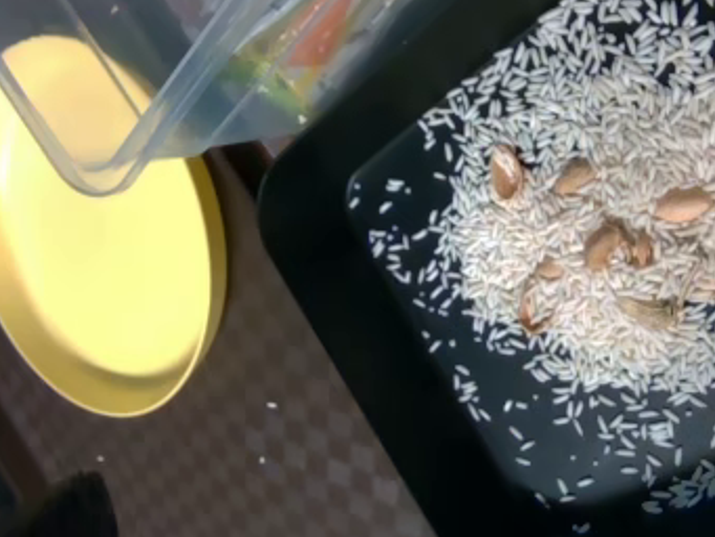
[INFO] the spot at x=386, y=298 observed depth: 27.1 cm
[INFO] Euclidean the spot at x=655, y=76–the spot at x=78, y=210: 29.1 cm
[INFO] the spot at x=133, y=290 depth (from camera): 36.1 cm
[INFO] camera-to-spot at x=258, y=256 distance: 30.8 cm
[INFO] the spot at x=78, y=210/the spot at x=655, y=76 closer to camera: the spot at x=655, y=76
